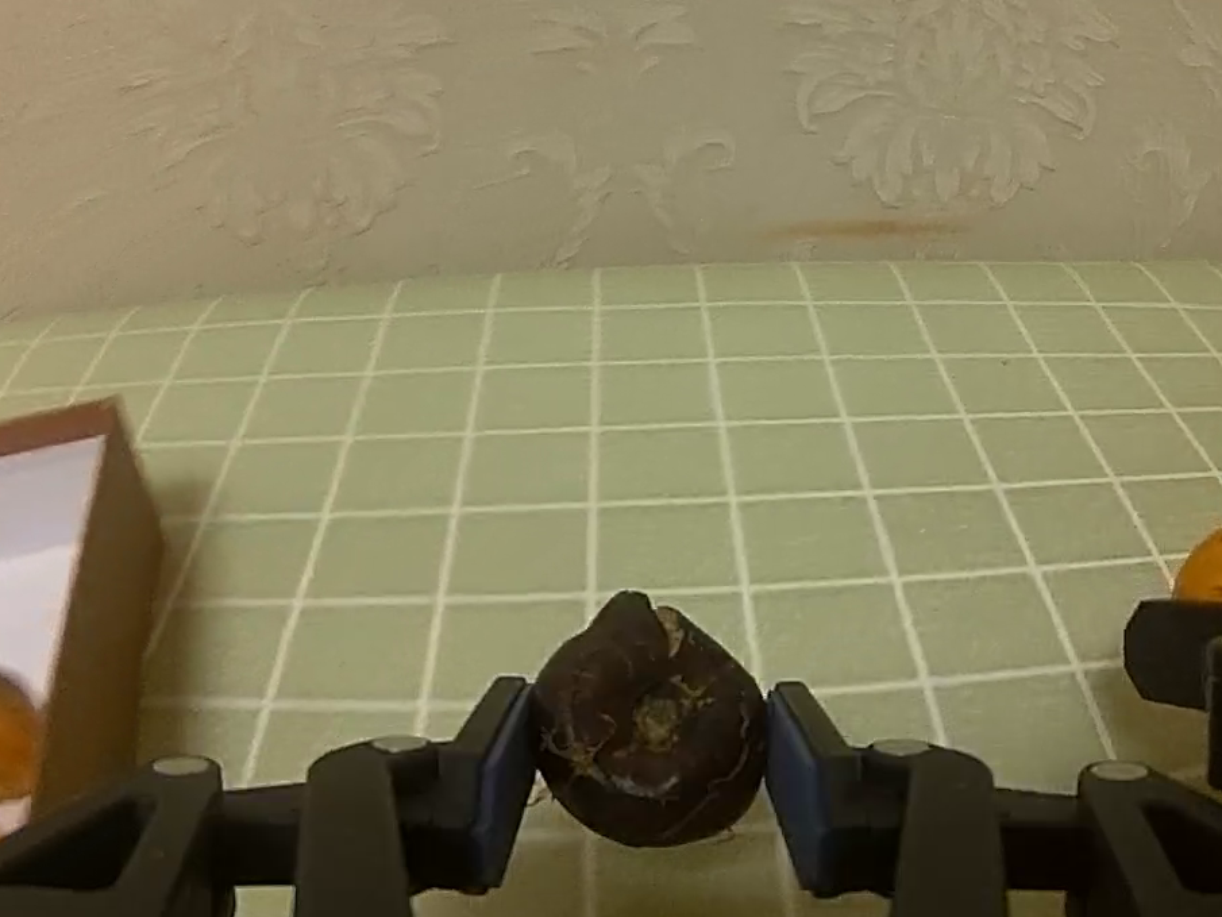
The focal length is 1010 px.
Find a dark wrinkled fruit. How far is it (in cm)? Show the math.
Position in the image: (652, 740)
Endpoints: (557, 648), (739, 815)
Apparent size = √((739 − 557)² + (815 − 648)²) = 247 px
Real size ≈ 3.7 cm
Depth = focal length × real size / apparent size = 1010 × 3.7 / 247 = 15.1 cm
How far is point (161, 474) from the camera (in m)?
0.288
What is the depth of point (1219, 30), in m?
0.352
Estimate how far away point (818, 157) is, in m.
0.388
